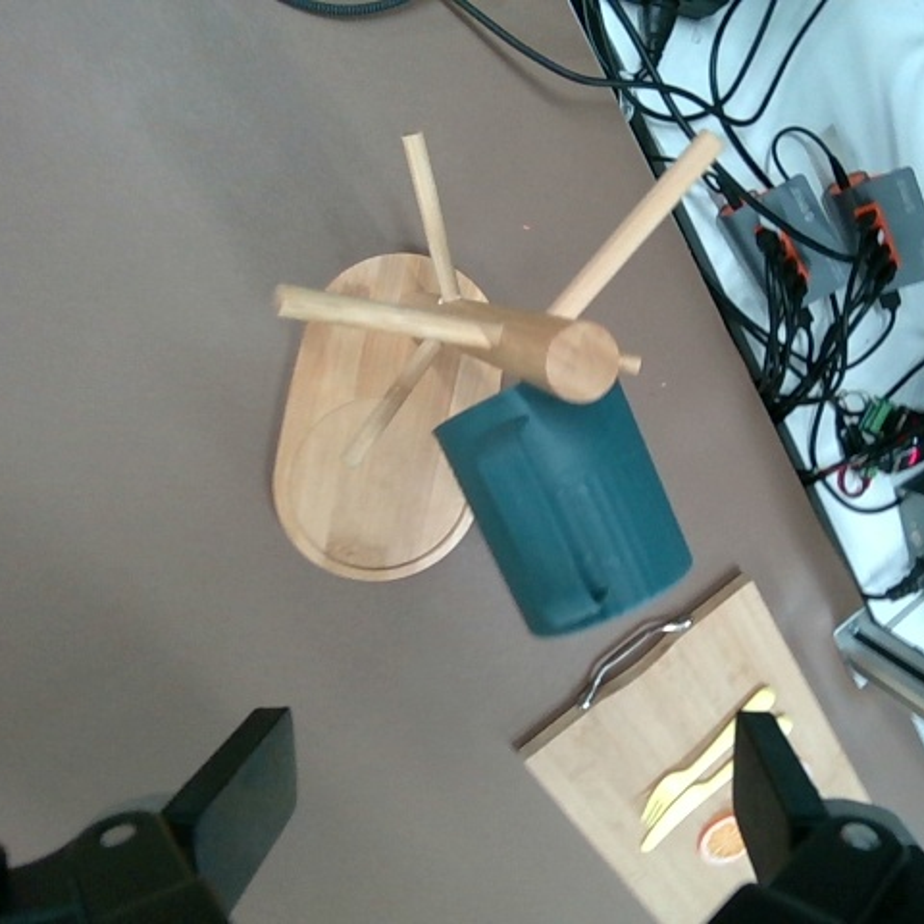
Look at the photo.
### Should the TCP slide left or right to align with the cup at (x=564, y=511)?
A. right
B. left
A

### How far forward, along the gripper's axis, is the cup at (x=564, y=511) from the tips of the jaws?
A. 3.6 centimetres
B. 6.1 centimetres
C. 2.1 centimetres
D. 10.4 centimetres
D

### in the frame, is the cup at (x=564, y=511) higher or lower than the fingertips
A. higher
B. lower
A

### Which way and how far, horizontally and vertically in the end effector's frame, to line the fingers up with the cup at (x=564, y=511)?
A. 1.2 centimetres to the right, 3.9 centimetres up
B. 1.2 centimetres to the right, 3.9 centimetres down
A

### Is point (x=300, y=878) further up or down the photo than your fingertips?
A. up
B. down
B

